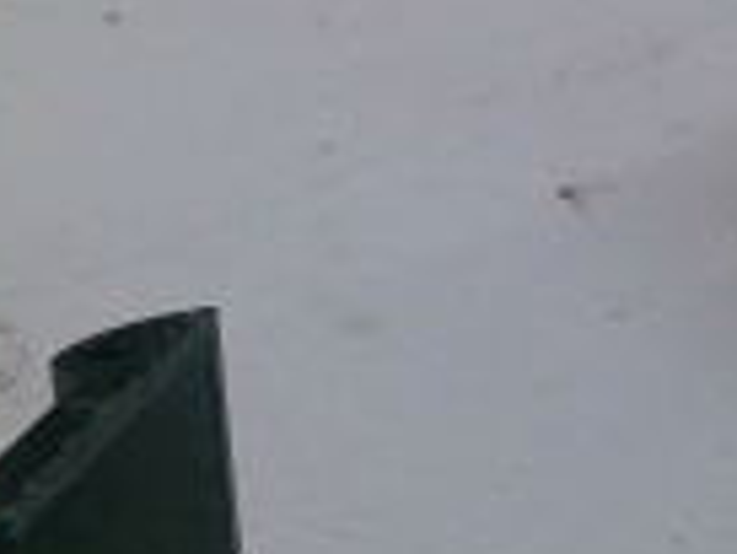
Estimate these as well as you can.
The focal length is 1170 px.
From the lens, the spot at pixel <728, 470> is about 17.6 centimeters away.
Between the spot at pixel <529, 406> and the spot at pixel <610, 18>, the one closer to the camera is the spot at pixel <529, 406>.
From the viewpoint of this photo, the spot at pixel <330, 67> is 30.8 centimeters away.
The spot at pixel <314, 545> is at a depth of 17.2 centimeters.
Checking the spot at pixel <653, 486> against the spot at pixel <164, 357>, the one with less depth is the spot at pixel <164, 357>.
